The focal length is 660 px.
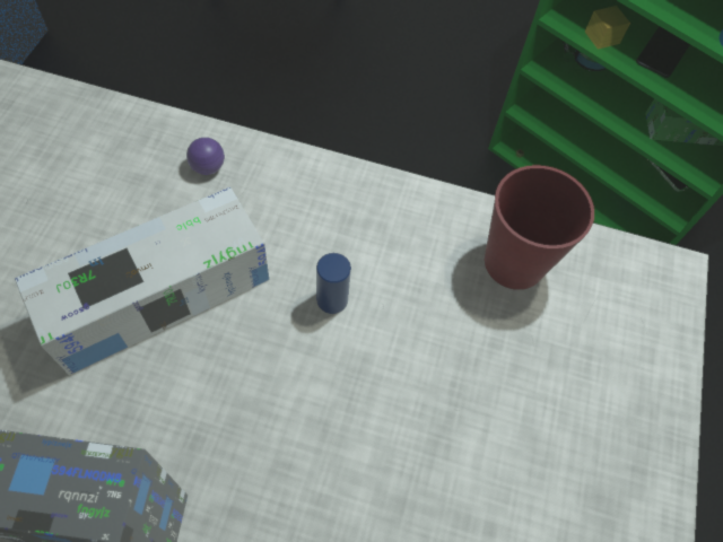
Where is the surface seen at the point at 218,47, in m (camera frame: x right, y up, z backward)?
(-0.409, 0.639, -1.901)

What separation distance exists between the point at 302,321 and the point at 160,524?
22.8 cm

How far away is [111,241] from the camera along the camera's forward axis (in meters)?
0.59

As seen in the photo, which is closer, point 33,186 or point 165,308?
point 165,308

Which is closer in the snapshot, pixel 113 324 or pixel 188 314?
pixel 113 324

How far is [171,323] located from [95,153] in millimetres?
233

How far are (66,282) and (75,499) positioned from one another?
0.740 ft

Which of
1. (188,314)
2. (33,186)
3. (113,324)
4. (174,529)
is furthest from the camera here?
(33,186)

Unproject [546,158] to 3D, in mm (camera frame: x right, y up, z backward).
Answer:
(490, 298, -1759)

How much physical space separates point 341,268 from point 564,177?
0.22 meters

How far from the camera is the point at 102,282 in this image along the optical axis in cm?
57.3

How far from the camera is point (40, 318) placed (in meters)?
0.55

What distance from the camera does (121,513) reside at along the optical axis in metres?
0.40

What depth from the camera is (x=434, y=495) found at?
573 mm

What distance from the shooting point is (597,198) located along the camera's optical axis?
5.598 ft

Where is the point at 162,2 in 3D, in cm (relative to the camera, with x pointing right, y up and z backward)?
(-59.4, 79.9, -197.7)

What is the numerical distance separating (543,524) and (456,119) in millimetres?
1412

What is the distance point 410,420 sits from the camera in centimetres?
60.4

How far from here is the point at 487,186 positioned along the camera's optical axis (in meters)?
1.72

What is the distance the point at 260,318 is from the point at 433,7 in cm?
166.5

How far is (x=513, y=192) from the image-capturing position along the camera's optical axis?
2.096ft

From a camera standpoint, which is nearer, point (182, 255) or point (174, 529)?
point (174, 529)

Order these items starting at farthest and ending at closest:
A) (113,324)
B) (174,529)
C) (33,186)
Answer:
(33,186) > (113,324) > (174,529)
